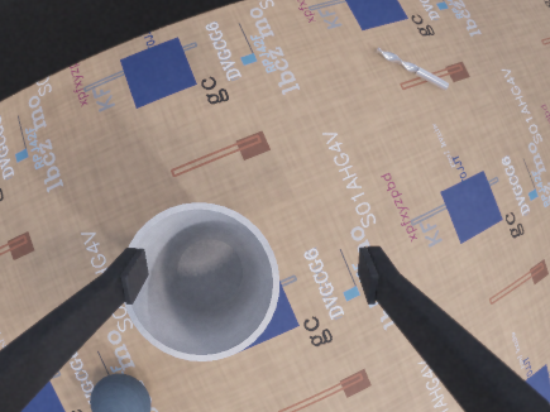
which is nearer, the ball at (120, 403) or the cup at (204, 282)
The ball
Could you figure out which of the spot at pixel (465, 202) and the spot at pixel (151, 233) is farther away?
The spot at pixel (465, 202)
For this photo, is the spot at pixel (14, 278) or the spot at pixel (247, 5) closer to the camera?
The spot at pixel (14, 278)
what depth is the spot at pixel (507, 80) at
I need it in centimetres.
32.8 centimetres
